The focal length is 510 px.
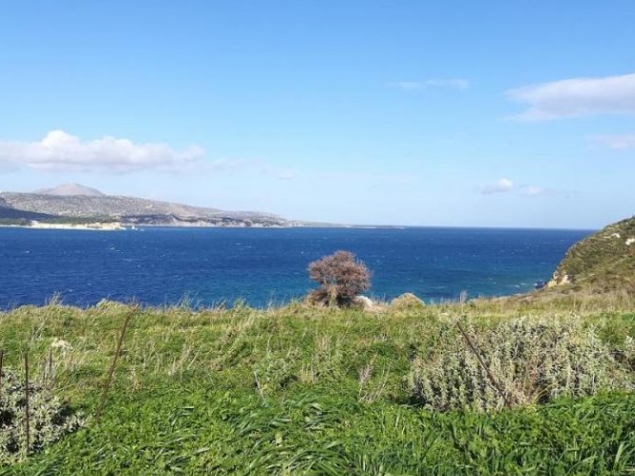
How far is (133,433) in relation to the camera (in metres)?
6.08

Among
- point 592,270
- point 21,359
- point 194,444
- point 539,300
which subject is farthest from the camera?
point 592,270

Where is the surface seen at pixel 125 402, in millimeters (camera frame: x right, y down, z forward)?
(-3028, 2598, 8063)

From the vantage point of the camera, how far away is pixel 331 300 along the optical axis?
26.5m

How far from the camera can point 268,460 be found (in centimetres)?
513

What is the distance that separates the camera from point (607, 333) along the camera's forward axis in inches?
471

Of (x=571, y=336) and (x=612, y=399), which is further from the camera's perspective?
(x=571, y=336)

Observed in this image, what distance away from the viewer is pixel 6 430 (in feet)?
21.1

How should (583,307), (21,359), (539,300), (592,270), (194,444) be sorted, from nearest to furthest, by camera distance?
(194,444), (21,359), (583,307), (539,300), (592,270)

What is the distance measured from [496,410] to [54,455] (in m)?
5.29

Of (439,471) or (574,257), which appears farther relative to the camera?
(574,257)

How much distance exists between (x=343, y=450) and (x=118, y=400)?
4753 mm

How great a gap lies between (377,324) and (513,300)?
1283 centimetres

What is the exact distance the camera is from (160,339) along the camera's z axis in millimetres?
14080

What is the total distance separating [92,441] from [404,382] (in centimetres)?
541

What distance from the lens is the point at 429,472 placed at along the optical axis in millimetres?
4729

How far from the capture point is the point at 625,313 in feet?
52.5

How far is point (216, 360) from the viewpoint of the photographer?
37.3 feet

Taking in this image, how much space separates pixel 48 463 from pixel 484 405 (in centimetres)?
539

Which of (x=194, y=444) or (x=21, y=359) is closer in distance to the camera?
(x=194, y=444)

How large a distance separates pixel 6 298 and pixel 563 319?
50555mm

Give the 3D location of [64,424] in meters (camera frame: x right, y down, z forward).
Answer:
(-3.32, 2.46, 6.73)

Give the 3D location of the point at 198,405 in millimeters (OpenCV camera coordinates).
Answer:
(-1559, 2203, 6664)
